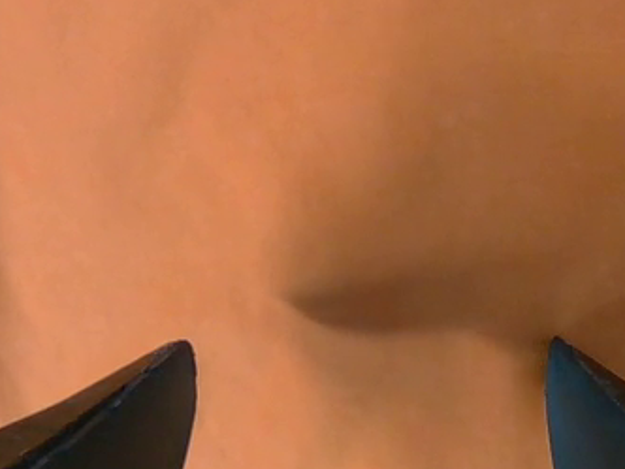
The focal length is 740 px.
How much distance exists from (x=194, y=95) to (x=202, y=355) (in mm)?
67

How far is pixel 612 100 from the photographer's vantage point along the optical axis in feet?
0.388

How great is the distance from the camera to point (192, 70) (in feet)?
0.501

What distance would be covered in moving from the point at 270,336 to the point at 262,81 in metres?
0.061

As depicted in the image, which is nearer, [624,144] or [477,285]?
[624,144]

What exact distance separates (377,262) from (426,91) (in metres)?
0.038

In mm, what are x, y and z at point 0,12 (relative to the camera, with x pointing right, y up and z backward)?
(-66, 47, -168)

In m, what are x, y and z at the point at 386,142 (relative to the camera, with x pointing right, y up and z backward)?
(0.014, 0.017, -0.140)

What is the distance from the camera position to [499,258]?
0.461 feet

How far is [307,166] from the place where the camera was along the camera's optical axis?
5.93 inches

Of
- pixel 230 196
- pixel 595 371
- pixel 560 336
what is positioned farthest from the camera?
pixel 230 196

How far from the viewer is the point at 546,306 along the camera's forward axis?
140 mm

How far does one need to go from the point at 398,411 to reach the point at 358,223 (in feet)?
0.157

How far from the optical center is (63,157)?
7.05 inches

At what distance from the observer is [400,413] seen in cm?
16.9

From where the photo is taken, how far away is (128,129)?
0.167 metres

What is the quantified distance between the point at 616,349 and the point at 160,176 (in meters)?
0.103

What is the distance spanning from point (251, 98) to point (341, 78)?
21 mm

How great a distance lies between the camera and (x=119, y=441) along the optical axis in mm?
111

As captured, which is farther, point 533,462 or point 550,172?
point 533,462

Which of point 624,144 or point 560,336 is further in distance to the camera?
point 560,336

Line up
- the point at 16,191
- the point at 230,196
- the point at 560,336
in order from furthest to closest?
the point at 16,191
the point at 230,196
the point at 560,336

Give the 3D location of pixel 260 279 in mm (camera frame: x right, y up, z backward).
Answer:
(-11, -10, -169)
